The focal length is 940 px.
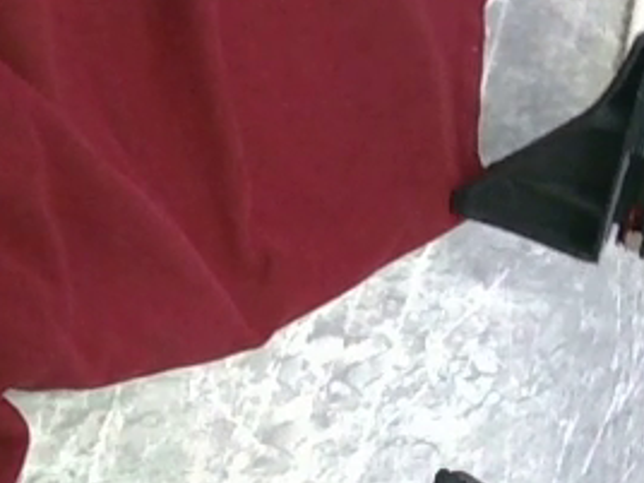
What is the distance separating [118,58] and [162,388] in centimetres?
11.9

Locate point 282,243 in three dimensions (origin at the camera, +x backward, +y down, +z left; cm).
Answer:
(-39.5, 0.2, 1.7)

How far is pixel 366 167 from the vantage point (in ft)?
1.435

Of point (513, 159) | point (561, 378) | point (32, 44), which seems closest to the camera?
point (32, 44)

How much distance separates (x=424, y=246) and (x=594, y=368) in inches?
9.84

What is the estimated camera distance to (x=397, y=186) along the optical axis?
1.494 feet

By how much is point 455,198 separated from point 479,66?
3.26 inches

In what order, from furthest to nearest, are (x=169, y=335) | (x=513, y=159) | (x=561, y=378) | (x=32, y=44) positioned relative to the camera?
(x=561, y=378) > (x=513, y=159) > (x=169, y=335) > (x=32, y=44)

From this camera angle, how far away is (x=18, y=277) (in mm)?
238

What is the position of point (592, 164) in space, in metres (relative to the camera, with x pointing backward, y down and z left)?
(-0.450, -0.034, -0.123)

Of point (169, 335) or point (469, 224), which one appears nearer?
point (169, 335)

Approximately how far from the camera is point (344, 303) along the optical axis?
0.438 meters

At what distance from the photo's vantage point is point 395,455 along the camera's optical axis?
18.71 inches

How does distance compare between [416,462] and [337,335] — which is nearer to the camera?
[337,335]

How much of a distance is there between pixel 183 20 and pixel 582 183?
20.9cm

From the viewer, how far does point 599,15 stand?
65.6cm

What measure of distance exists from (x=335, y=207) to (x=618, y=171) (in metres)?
0.126

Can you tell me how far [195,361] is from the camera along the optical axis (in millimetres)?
347

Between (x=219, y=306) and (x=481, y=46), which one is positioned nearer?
(x=219, y=306)

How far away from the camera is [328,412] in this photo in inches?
16.90

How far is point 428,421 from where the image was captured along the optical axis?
0.500m

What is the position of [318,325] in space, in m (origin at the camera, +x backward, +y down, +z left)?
(-0.423, 0.038, 0.002)

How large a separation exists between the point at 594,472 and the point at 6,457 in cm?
55.6
